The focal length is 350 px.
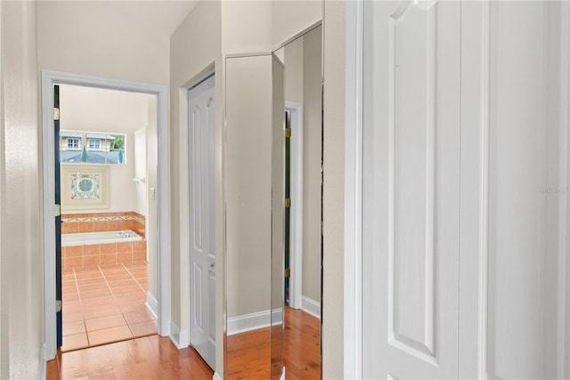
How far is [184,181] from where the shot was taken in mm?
2965

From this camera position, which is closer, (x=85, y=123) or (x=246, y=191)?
(x=246, y=191)

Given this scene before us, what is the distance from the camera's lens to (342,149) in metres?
1.18

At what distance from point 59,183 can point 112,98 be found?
2.96 metres

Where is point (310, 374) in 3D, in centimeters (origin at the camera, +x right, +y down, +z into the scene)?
(10, 74, 140)

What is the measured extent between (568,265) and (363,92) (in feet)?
2.31

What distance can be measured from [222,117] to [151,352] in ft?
6.66

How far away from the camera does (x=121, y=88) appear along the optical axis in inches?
117

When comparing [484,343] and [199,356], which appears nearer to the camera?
[484,343]

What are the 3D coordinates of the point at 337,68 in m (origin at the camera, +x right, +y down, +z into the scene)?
(0.18, -0.42, 1.20)

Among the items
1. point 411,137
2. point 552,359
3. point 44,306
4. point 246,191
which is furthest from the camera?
point 44,306

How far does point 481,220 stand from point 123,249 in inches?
245

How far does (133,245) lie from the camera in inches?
240

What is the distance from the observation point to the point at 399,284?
3.35ft

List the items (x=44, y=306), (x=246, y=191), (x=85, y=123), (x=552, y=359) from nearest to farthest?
(x=552, y=359) < (x=246, y=191) < (x=44, y=306) < (x=85, y=123)

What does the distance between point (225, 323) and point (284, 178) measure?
3.61 feet

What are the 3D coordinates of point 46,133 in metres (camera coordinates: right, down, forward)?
(-1.83, -0.43, 2.67)

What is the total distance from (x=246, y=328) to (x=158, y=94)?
217 centimetres

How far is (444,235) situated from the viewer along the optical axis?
0.89 meters

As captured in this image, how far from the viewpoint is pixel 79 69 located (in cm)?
279

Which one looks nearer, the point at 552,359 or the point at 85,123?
the point at 552,359

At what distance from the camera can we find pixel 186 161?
2.98m

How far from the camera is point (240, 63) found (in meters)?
2.13
